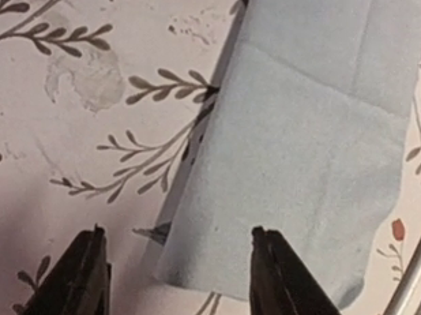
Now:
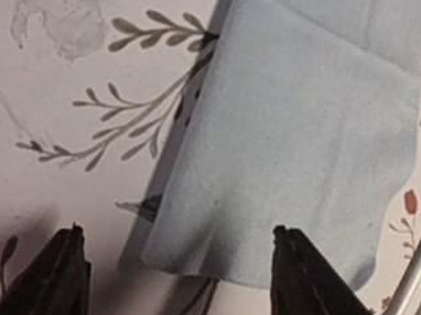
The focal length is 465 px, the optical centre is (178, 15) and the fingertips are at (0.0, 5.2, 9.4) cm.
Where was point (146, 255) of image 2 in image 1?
[158, 272]
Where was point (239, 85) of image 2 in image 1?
[236, 130]
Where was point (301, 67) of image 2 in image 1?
[292, 113]
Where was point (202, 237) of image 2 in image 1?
[205, 257]
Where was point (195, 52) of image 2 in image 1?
[199, 103]
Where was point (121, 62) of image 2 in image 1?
[137, 112]
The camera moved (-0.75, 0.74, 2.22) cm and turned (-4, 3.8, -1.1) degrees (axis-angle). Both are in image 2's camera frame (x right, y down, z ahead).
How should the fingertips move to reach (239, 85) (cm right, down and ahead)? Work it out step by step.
In image 1: (236, 130)
Lens distortion: small
With the camera's turn undone = (236, 130) rotated by (4, -3.8, 1.1) degrees = (202, 96)
Disparity in x = 202 - 239 = -37 px
Pixels from centre = 202 - 178 = 24 px
Depth = (focal length × move right - pixels from centre × move ahead) / disparity = (465 × (-0.75) - 24 × 2.22) / (-37) = (-348.75 - 53.28) / (-37) = -402.03 / (-37) = 10.9 cm
Right of the camera = (x - centre x) × depth / focal length = (239 - 178) × 10.9 / 465 = 1.4 cm
Down from the camera = (y - centre y) × depth / focal length = (85 - 15) × 10.9 / 465 = 1.6 cm
Offset = (right, down, depth) - fingertips = (1.4, 1.6, 10.9) - (0.0, 5.2, 9.4) = (1.4, -3.6, 1.5) cm
Between the fingers? no
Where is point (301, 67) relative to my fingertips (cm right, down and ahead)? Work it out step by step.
In image 1: (292, 113)
Lens distortion: small
With the camera's turn undone = (292, 113) rotated by (4, -3.8, 1.1) degrees = (257, 80)
Disparity in x = 257 - 301 = -44 px
Pixels from centre = 257 - 178 = 79 px
Depth = (focal length × move right - pixels from centre × move ahead) / disparity = (465 × (-0.75) - 79 × 2.22) / (-44) = (-348.75 - 175.38) / (-44) = -524.13 / (-44) = 11.9 cm
Right of the camera = (x - centre x) × depth / focal length = (301 - 178) × 11.9 / 465 = 3.1 cm
Down from the camera = (y - centre y) × depth / focal length = (67 - 15) × 11.9 / 465 = 1.3 cm
Offset = (right, down, depth) - fingertips = (3.1, 1.3, 11.9) - (0.0, 5.2, 9.4) = (3.1, -3.9, 2.5) cm
Between the fingers? no
